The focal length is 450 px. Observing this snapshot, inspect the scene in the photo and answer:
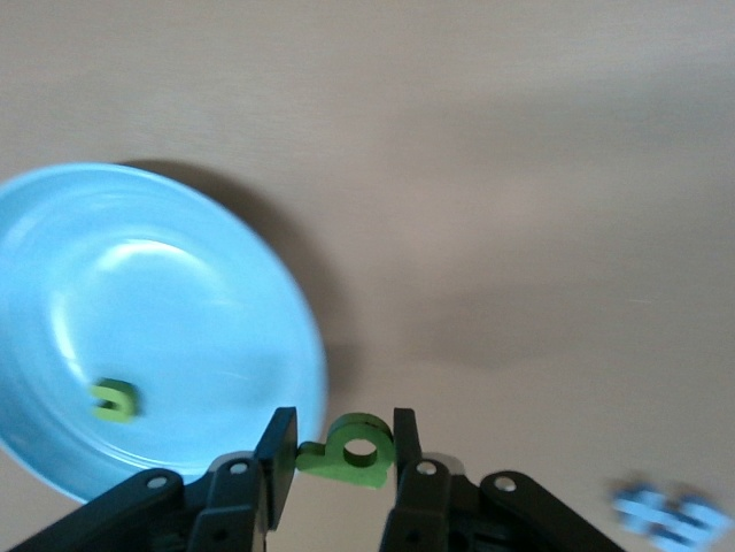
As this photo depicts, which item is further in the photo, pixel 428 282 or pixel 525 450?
pixel 525 450

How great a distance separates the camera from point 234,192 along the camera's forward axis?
0.217 meters

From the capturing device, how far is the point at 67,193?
21.2 centimetres

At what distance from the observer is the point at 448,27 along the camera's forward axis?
0.618ft

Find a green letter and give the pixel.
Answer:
(348, 449)

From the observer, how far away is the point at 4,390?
24.8 centimetres

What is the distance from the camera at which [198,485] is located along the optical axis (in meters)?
0.118

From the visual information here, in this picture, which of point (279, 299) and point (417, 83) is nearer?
point (417, 83)

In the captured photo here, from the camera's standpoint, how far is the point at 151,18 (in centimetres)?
19.7

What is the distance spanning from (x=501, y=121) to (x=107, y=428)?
274 millimetres

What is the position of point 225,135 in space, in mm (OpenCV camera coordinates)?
(-69, -69, 210)

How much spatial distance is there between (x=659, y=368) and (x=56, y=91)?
329mm

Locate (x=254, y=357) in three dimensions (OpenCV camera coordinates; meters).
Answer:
(-0.062, 0.040, 0.236)

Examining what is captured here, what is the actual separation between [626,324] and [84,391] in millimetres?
299

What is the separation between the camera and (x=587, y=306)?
221 millimetres

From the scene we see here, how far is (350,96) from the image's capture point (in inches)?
7.87

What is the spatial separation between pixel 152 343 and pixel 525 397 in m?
0.204
